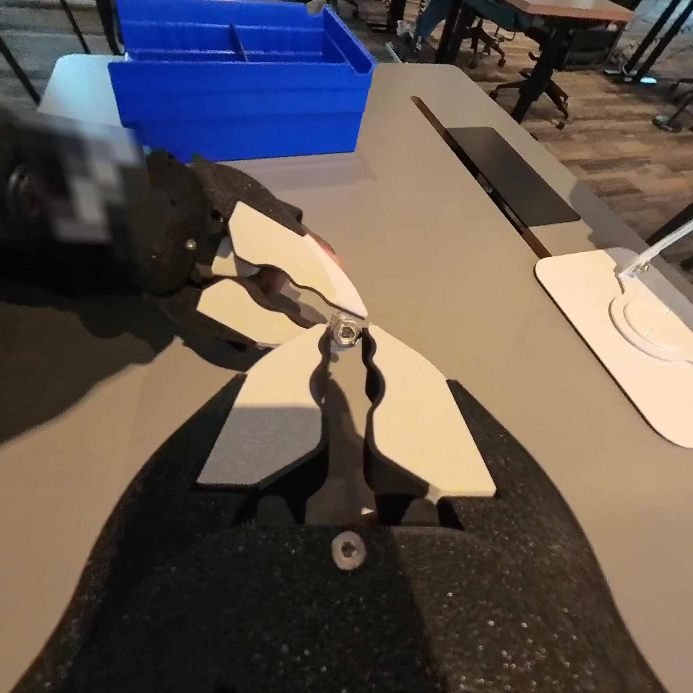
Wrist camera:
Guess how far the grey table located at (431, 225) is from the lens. around 0.368 meters
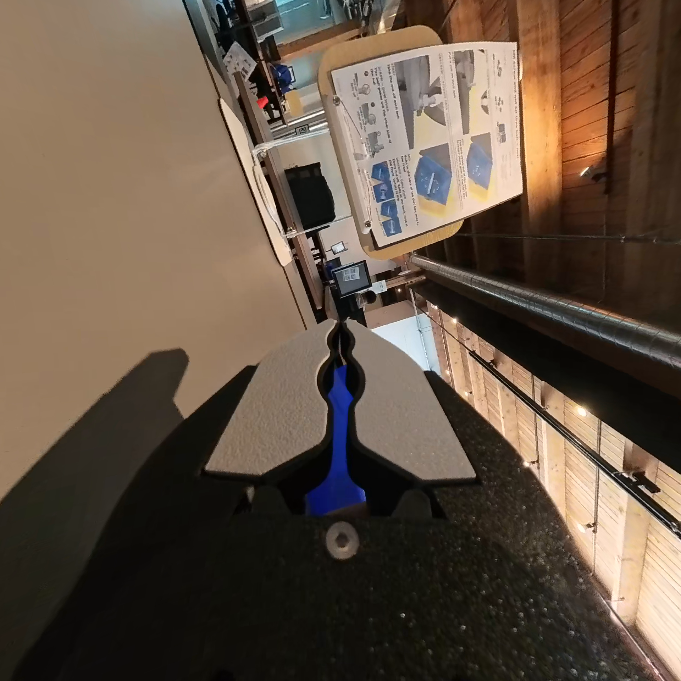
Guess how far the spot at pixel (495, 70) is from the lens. around 0.555 meters
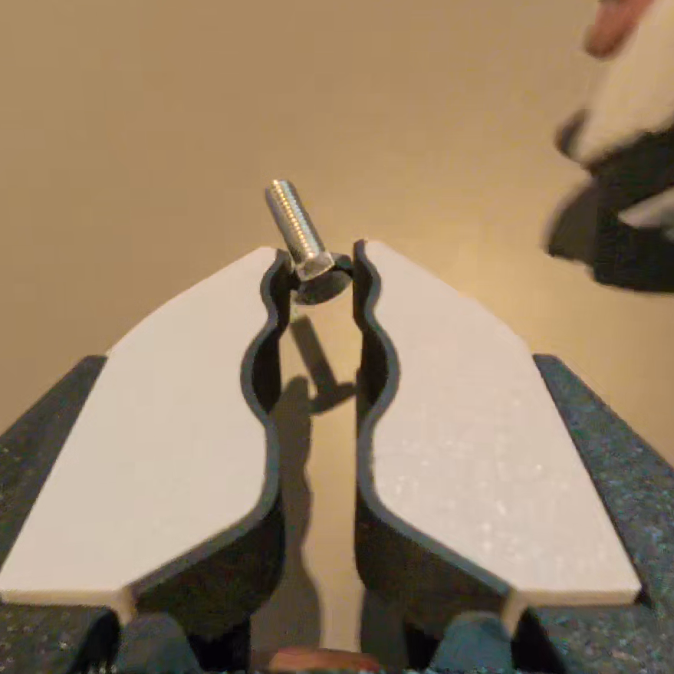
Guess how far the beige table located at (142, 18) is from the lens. around 0.246 meters
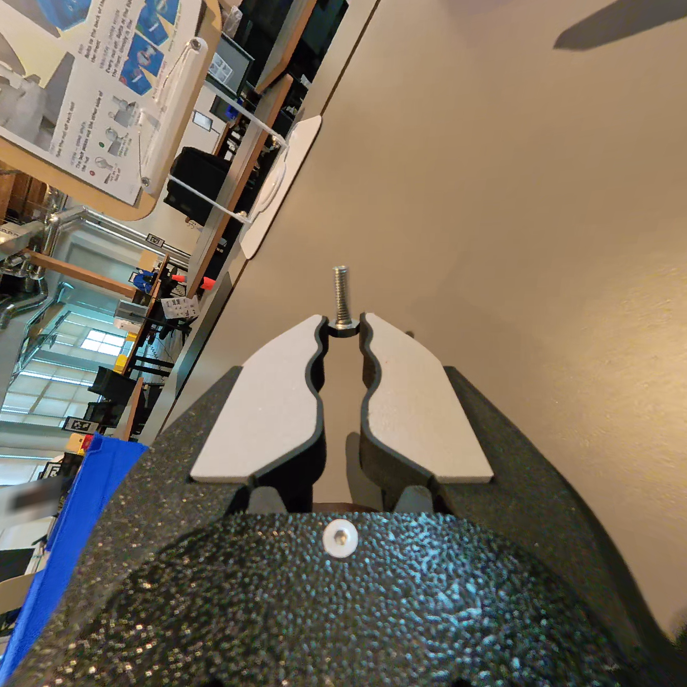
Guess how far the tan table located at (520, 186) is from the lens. around 0.130 meters
